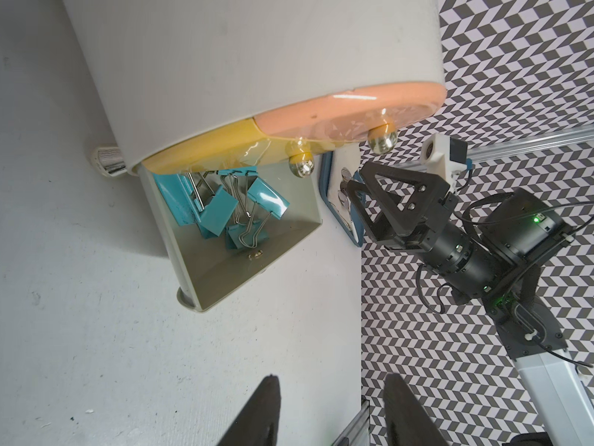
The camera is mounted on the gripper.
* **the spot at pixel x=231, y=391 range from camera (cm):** 31
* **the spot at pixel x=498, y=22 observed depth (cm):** 42
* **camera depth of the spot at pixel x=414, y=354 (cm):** 74
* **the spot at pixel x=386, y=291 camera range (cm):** 82
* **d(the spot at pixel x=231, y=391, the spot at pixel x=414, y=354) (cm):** 65
